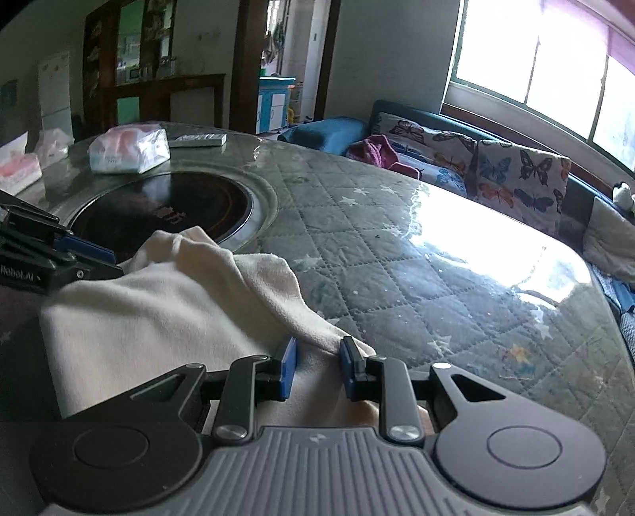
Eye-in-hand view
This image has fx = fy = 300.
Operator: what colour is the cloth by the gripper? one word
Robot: beige
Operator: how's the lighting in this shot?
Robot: Bright daylight from the window blows out the panes and leaves a strong glare on the tabletop.
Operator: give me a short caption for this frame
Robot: A black two-jaw gripper at a beige cloth on a shiny quilted-pattern table in a living room.
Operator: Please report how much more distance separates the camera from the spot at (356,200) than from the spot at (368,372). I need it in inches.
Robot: About 10.7 inches further away.
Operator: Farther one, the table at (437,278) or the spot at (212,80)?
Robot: It's the spot at (212,80).
